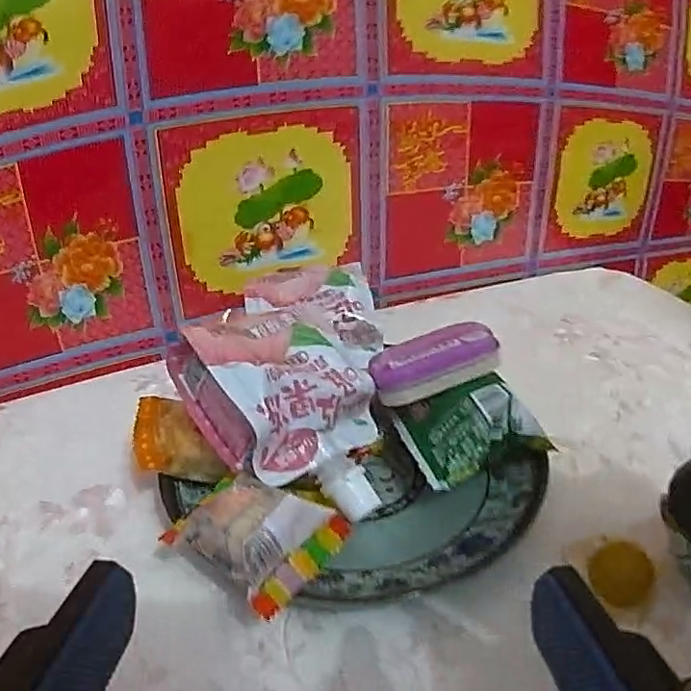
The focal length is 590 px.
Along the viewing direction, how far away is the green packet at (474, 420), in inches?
Around 9.5 in.
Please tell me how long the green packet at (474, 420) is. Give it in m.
Roughly 0.054 m at its longest.
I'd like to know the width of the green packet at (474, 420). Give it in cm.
3.6 cm wide.
